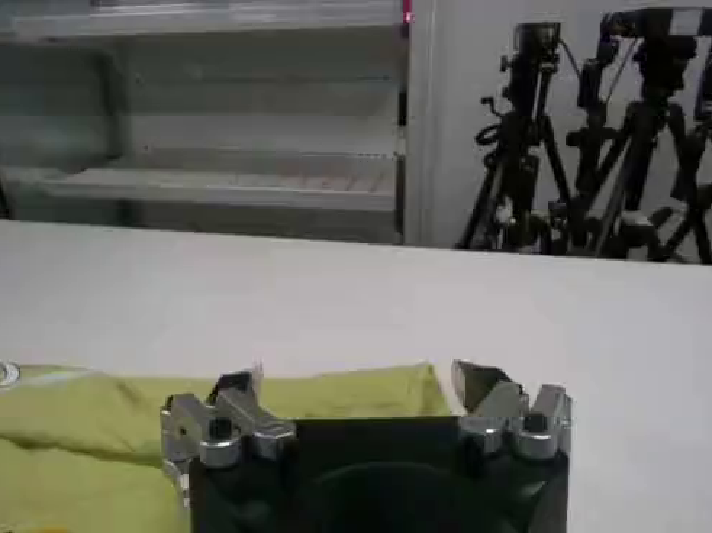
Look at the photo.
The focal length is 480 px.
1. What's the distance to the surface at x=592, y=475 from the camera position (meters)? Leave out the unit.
0.277
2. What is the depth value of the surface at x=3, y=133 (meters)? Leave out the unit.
1.104
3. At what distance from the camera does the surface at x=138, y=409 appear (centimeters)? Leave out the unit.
32.0
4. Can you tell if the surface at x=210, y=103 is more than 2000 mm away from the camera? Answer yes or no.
No
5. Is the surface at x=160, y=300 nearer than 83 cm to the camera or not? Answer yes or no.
Yes
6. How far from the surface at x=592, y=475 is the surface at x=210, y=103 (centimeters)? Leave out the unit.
139.0
